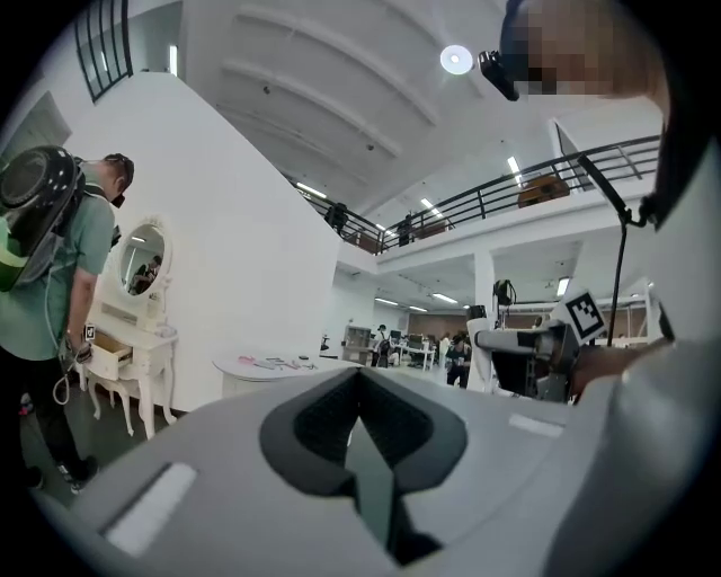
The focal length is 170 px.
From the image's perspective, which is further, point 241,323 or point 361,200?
point 361,200

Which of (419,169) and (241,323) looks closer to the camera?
(241,323)

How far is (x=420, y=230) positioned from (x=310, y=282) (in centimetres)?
282.2

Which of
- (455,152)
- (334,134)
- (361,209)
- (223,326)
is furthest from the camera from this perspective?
(361,209)

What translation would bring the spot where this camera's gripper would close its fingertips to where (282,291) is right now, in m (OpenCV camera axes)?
(-0.694, -0.032, 1.338)

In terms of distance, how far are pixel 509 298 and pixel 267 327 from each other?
109.57 inches

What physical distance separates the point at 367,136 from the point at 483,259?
450.0 cm

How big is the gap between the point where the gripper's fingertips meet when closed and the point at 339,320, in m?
4.508

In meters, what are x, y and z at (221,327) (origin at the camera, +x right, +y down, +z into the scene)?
(-1.101, 0.309, 1.132)

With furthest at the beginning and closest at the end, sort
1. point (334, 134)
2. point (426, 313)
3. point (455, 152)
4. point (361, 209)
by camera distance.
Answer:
point (426, 313) > point (361, 209) > point (334, 134) > point (455, 152)

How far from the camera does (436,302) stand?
6.049 metres

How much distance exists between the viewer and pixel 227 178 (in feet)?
3.874

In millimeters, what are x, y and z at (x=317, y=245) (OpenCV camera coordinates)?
(-426, -446, 1677)

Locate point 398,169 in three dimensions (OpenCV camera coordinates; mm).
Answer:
(1169, -3560, 4405)

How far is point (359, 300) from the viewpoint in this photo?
195.37 inches

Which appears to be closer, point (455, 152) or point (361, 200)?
point (455, 152)

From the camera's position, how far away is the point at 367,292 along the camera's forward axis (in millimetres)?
5155

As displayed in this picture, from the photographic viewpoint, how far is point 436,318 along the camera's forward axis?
20.626 ft

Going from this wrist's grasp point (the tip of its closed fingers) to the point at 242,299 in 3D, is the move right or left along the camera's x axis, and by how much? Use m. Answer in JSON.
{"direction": "left", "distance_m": 0.968}

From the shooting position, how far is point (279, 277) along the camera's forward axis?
144.4 cm

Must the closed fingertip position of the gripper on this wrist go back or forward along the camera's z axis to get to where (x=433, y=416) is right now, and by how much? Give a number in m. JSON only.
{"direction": "back", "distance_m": 0.057}

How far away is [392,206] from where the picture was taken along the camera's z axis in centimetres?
621.5

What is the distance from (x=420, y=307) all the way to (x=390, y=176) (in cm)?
463.0

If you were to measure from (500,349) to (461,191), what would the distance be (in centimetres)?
664.0

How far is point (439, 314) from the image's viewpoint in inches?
246.97

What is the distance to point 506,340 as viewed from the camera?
16.8cm

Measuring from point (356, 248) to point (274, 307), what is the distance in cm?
267.7
